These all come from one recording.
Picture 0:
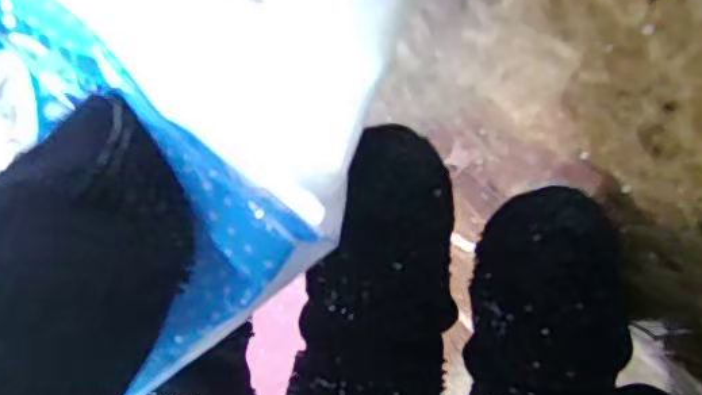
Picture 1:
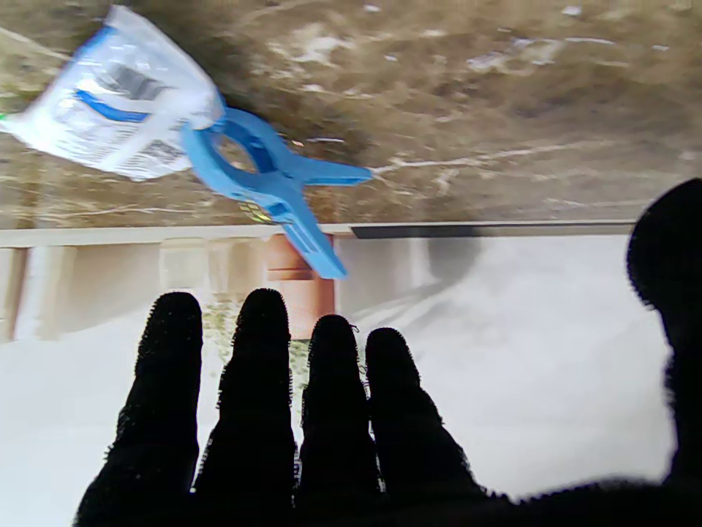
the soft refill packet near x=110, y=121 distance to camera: 21.9 cm
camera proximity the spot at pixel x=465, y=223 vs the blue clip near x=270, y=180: The blue clip near x=270, y=180
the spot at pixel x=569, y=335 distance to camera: 60.7 cm
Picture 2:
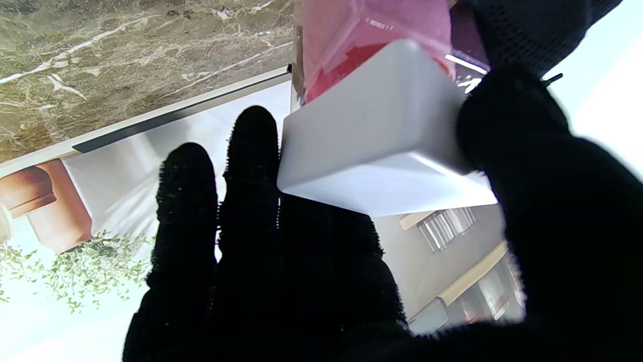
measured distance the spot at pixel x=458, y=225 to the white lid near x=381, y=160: 74.8 cm
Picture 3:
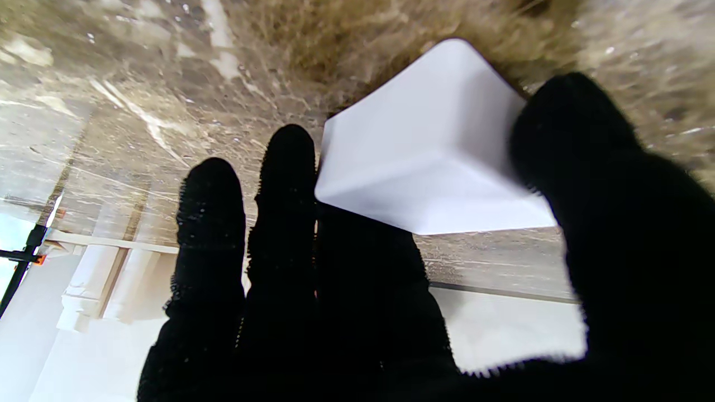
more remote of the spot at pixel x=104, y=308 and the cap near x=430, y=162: The spot at pixel x=104, y=308
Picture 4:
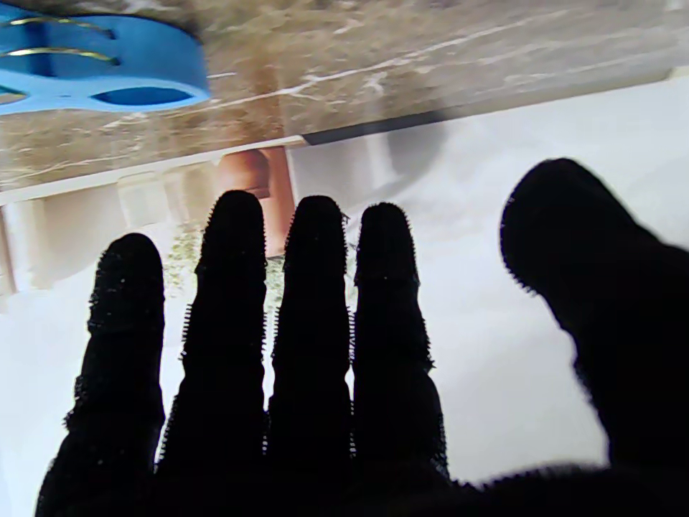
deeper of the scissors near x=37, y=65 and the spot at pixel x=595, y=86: The spot at pixel x=595, y=86
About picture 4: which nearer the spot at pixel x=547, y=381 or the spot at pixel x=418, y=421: The spot at pixel x=418, y=421
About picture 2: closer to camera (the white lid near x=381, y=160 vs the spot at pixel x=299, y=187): The white lid near x=381, y=160
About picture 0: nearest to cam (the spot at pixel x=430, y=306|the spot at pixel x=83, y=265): The spot at pixel x=83, y=265
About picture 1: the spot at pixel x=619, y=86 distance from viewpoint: 24.3 cm
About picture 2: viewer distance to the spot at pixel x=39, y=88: 29.4 cm
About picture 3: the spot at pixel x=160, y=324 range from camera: 59.8 cm
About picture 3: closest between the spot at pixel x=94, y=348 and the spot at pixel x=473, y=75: The spot at pixel x=473, y=75
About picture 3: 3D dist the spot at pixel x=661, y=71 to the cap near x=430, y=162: 6.4 cm
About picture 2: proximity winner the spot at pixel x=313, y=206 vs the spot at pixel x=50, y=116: The spot at pixel x=313, y=206
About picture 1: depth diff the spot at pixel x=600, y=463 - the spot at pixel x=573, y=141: 25.5 cm
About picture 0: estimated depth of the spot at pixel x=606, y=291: 9.6 cm
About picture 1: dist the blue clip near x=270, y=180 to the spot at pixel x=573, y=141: 23.4 cm
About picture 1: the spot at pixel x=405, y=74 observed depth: 22.6 cm
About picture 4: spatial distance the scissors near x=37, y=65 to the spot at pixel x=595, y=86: 58.7 cm
